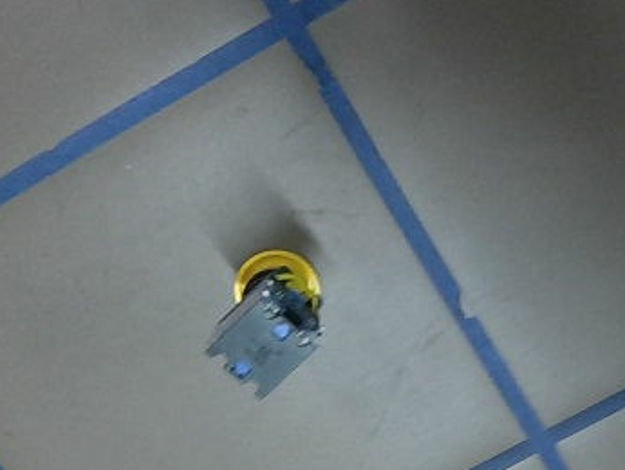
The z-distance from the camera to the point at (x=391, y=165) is 0.380 m.
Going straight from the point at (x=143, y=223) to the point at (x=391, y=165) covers 0.115 m.
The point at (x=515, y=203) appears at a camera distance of 0.382 m.
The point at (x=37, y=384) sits 0.415 m from the camera.
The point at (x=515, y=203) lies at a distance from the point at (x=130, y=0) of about 0.188 m.
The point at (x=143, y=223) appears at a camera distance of 0.392 m.
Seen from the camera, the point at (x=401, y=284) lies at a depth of 0.394 m.
